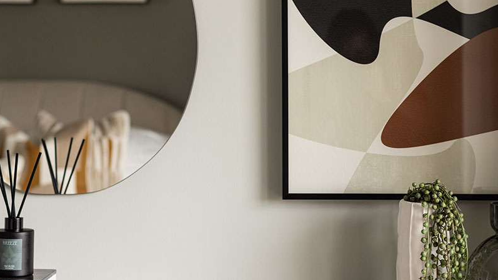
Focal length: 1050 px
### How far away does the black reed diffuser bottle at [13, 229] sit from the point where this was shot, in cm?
Depth: 170.2 centimeters.

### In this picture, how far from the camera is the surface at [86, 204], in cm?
I'd estimate 183.6 centimeters.

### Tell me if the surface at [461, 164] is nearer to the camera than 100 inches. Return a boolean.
true

